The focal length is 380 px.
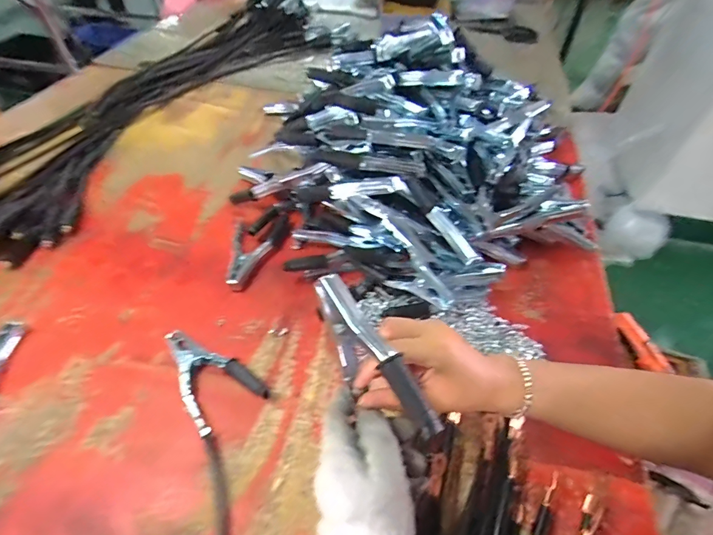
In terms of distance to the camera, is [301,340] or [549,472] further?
[301,340]

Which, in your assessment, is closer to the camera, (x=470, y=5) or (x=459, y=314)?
(x=459, y=314)

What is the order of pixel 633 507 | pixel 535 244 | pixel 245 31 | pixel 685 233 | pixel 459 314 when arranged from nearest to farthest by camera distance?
1. pixel 633 507
2. pixel 459 314
3. pixel 535 244
4. pixel 245 31
5. pixel 685 233

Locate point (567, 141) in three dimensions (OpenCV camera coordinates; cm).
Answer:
(43.3, -25.9, 77.6)

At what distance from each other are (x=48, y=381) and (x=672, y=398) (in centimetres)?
64.0

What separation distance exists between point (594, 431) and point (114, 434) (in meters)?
0.480

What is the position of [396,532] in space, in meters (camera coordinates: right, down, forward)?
(0.026, 0.175, 0.251)

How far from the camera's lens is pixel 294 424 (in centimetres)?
41.2

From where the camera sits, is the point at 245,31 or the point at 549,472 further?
the point at 245,31

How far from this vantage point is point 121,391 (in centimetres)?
43.7

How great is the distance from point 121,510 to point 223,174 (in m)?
0.527

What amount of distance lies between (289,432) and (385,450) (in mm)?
169

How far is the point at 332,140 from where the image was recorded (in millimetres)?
541

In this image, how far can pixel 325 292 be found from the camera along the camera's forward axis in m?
0.311

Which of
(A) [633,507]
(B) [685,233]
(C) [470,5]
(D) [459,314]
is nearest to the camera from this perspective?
(A) [633,507]

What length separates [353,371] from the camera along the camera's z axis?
32.3cm

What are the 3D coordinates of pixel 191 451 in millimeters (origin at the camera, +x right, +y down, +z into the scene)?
(-174, 194, 399)

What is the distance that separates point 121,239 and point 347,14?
1184 millimetres

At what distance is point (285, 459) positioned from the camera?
1.280 feet

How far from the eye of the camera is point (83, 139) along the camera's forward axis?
77.4cm

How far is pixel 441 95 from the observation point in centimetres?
57.6

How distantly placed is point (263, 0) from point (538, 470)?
1329mm

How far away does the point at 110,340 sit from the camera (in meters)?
0.482
